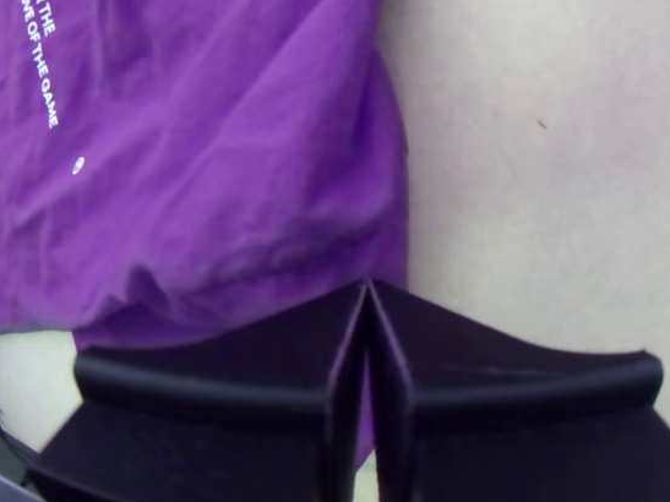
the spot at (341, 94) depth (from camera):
114 millimeters
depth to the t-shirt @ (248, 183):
126 millimeters
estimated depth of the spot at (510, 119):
123 millimeters
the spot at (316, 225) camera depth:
127 millimeters
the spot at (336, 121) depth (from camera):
117 millimeters
